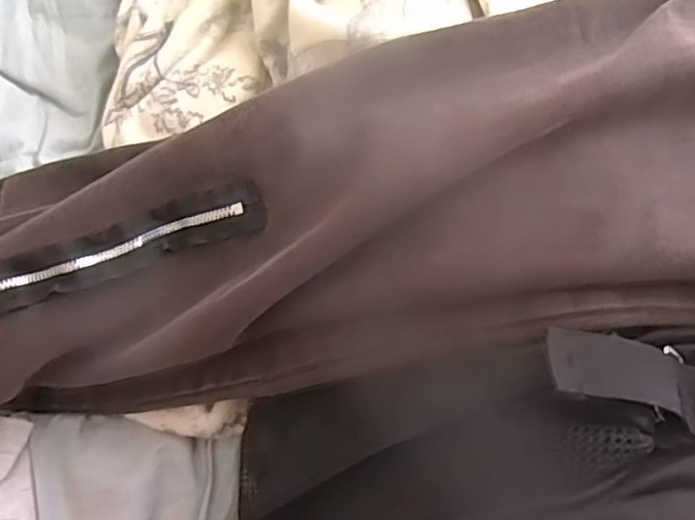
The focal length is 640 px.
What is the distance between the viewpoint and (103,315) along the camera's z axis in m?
0.365

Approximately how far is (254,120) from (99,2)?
0.301 metres

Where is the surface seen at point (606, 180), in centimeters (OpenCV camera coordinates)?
(11.9, -3.8, 29.9)

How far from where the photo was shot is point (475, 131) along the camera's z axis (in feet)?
1.012

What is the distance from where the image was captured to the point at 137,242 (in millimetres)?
357

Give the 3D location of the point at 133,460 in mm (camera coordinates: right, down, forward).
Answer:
(-137, 126, 414)

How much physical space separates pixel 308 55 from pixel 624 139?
207mm

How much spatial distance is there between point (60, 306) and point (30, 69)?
0.957ft

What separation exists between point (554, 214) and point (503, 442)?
0.341ft

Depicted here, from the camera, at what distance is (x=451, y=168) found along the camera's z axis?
0.307m

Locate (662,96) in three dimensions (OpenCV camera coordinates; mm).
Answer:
(150, -79, 306)

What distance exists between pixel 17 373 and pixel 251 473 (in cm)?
14.5

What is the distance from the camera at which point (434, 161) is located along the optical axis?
31.1 centimetres

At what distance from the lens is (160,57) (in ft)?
1.552

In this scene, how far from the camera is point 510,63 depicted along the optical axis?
0.322 metres

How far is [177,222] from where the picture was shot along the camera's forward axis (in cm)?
36.2

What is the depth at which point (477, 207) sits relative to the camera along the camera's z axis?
30.2cm
